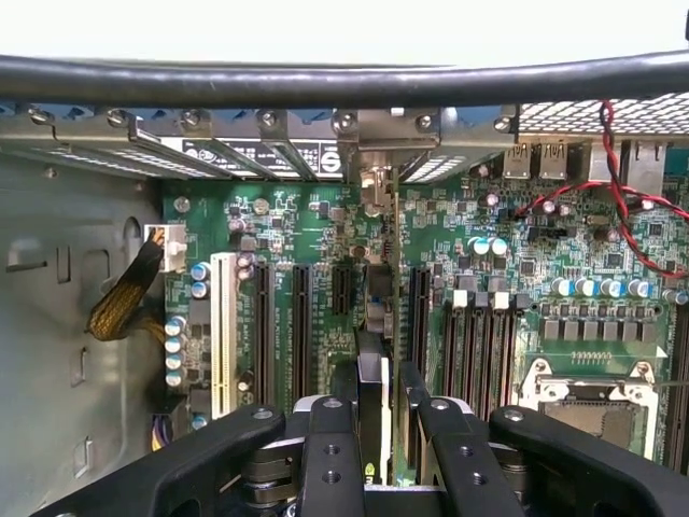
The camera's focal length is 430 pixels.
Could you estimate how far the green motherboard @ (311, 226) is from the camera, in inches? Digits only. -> 9
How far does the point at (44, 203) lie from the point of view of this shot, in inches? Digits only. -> 6
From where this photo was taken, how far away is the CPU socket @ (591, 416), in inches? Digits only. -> 9
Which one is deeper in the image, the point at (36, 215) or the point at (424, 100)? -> point at (36, 215)
